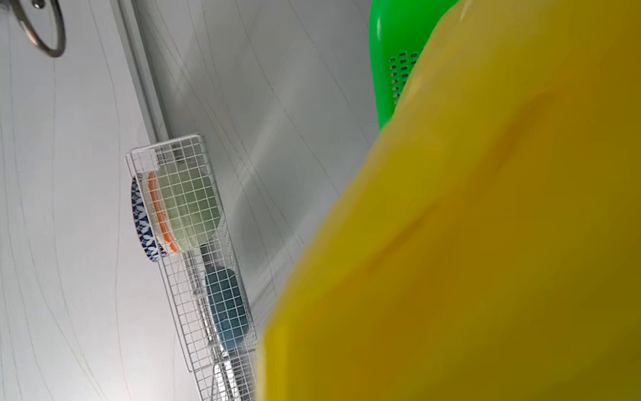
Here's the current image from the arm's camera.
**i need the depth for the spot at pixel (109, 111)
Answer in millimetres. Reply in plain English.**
In this image, the depth of the spot at pixel (109, 111) is roughly 571 mm.

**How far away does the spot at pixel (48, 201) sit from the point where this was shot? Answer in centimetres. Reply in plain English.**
Relative to the camera, the spot at pixel (48, 201) sits at a depth of 57.2 cm.

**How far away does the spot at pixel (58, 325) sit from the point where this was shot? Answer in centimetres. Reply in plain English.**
The spot at pixel (58, 325) sits 60.0 cm from the camera.

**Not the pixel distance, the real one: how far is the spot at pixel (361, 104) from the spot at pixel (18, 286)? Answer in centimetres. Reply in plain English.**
The real-world distance between the spot at pixel (361, 104) and the spot at pixel (18, 286) is approximately 61.1 cm.

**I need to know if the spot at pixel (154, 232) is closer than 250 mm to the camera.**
Nope.

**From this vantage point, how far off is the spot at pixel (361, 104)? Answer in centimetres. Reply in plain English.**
The estimated depth of the spot at pixel (361, 104) from the camera is 66.1 cm.

